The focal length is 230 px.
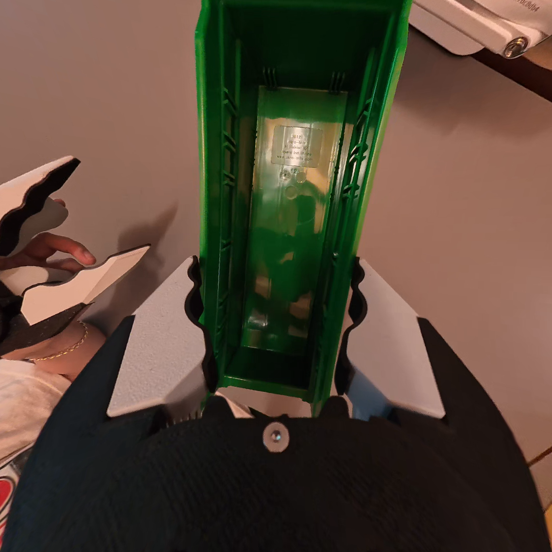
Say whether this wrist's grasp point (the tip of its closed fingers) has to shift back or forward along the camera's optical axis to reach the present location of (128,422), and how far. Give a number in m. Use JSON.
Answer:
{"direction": "back", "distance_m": 0.097}

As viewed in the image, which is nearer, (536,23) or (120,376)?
(120,376)

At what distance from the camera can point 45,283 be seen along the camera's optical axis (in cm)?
17.4

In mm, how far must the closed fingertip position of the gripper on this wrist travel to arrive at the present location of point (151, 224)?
275

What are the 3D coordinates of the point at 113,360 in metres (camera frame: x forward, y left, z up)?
(0.070, 0.049, -0.026)

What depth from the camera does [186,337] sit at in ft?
0.255

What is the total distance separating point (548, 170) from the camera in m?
0.266

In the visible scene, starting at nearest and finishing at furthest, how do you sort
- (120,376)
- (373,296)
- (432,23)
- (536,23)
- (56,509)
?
(56,509)
(120,376)
(373,296)
(536,23)
(432,23)

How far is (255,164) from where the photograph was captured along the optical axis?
0.639ft

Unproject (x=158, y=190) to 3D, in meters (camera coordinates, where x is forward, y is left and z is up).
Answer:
(0.327, 0.166, 0.121)

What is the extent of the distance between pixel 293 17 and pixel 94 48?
0.304 meters

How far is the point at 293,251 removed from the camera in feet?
0.685

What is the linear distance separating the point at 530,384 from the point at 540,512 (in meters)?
0.480

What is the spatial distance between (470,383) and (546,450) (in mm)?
589

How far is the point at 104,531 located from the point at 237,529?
22 mm

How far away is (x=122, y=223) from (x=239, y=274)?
0.259 m

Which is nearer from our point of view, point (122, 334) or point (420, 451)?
point (420, 451)

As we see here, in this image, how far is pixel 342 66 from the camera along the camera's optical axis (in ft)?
0.511

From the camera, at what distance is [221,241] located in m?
0.162

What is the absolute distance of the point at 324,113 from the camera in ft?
0.595

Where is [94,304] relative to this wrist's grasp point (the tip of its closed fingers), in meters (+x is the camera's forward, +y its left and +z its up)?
(0.253, 0.318, -0.065)

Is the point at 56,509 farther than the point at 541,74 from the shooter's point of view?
No

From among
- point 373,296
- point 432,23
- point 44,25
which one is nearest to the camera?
point 373,296

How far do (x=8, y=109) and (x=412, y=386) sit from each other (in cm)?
53.9

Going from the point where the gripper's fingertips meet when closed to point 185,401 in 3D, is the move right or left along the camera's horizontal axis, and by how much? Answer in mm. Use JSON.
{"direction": "left", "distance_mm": 26}

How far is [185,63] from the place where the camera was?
0.274 meters

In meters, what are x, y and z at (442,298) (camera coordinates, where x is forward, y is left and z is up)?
(0.329, -0.236, -0.032)
